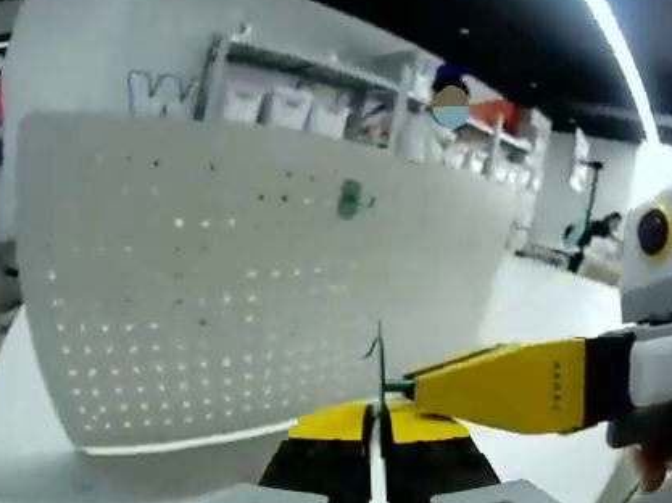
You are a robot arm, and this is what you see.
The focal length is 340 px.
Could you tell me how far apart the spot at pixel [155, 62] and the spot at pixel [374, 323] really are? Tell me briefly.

Estimated: 2.64 m.

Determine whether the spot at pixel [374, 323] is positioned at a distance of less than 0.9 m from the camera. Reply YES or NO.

YES

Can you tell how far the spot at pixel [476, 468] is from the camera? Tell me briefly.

It's 0.06 m away.

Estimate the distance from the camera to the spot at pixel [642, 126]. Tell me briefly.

The camera is 3.17 m from the spot at pixel [642, 126].

